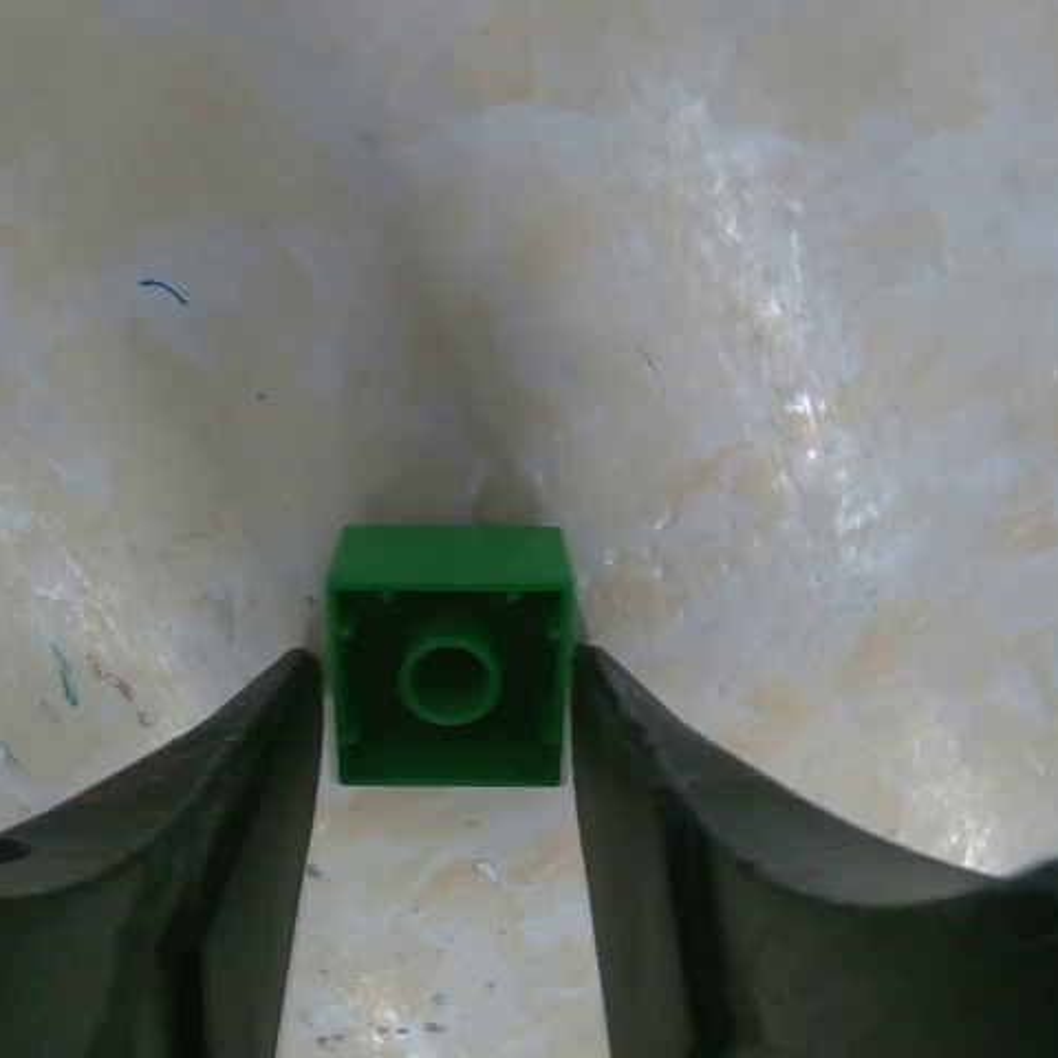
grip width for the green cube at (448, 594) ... 0.033 m.
